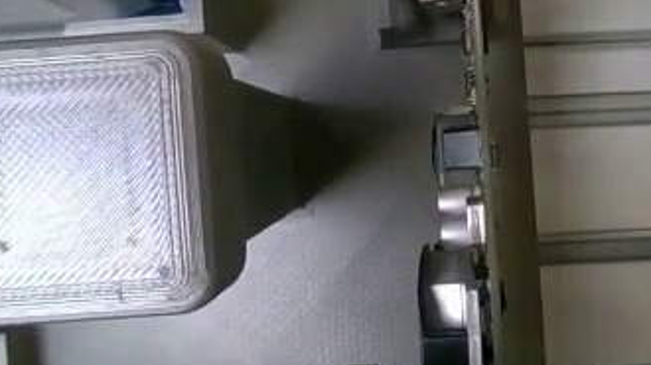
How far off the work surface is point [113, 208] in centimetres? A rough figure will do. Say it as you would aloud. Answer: Fourteen centimetres
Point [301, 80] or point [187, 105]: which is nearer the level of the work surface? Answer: Point [301, 80]
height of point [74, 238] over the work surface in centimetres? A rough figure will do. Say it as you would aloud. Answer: Fourteen centimetres
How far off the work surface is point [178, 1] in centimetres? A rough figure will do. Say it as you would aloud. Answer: Three centimetres
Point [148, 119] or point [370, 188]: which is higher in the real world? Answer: Point [148, 119]
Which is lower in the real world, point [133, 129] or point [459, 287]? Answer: Point [459, 287]
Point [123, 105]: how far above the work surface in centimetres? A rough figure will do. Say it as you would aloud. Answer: Fourteen centimetres
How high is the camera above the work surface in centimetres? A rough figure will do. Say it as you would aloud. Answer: Twenty-two centimetres
